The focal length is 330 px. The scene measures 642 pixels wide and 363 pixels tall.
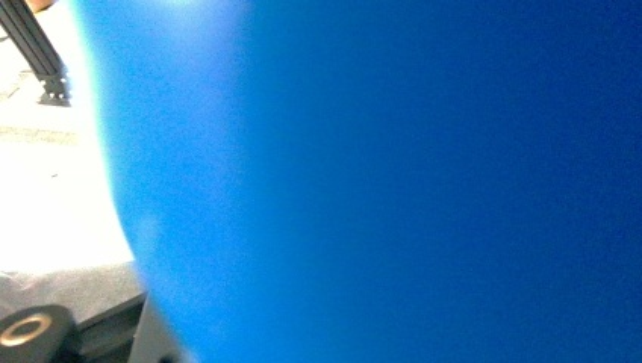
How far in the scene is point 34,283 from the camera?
40.1cm

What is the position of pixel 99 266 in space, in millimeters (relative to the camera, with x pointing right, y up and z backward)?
(-291, -113, -430)

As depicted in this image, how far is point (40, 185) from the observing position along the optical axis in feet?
3.370

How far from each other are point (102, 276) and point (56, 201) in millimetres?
783

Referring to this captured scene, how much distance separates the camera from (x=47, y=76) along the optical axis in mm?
1303

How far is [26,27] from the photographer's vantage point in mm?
1186

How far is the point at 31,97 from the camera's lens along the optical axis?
1.273 metres

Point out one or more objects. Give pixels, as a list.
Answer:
- blue wall (394, 182)

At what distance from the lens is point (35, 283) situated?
1.317 feet

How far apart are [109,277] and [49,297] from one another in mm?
63

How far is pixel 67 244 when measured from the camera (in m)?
0.902

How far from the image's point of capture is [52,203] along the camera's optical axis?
3.243ft

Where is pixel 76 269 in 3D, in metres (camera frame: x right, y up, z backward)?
(-0.317, -0.116, -0.425)
